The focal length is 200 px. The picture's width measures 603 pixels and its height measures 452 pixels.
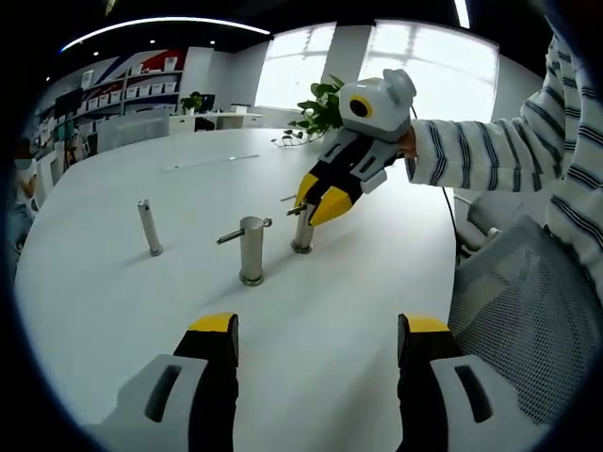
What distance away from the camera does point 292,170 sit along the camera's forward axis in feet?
1.606

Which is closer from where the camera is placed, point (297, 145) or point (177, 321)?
point (177, 321)

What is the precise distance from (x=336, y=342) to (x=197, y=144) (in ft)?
2.470

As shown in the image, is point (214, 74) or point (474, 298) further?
point (214, 74)

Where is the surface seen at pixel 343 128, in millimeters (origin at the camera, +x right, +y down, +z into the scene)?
(38, -132, 235)

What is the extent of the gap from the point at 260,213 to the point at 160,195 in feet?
0.639

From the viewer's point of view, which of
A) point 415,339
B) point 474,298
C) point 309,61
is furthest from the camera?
point 309,61

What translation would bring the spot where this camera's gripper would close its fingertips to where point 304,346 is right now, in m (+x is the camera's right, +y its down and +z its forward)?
(-0.011, 0.034, 0.024)

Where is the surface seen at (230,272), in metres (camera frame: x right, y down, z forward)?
(-0.084, 0.043, 0.186)

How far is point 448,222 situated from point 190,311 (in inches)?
22.50

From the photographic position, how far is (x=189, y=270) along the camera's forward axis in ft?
0.564

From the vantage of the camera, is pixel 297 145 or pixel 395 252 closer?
pixel 395 252

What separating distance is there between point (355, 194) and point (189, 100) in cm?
341.4

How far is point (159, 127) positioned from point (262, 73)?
374.4cm

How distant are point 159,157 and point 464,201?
6.828 ft

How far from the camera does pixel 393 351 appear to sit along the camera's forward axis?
14.4 centimetres

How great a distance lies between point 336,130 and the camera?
0.739 metres

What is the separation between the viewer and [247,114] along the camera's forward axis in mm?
2784

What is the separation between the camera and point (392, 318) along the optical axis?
0.581ft

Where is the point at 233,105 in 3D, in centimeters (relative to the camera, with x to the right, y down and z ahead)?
(-159.0, -243.8, 314.5)

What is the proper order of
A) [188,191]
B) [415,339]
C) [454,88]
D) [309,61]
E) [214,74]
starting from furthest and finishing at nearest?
[214,74] → [309,61] → [454,88] → [188,191] → [415,339]

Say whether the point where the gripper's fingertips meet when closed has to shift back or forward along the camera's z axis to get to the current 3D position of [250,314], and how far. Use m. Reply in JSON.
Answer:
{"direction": "forward", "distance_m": 0.037}

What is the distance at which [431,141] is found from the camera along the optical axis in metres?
0.214

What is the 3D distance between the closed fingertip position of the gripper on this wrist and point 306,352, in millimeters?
43

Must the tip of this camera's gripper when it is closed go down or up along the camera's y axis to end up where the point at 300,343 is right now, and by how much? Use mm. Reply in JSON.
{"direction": "down", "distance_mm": 32}

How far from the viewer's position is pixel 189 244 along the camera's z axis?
0.662 ft

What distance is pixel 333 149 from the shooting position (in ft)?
0.752
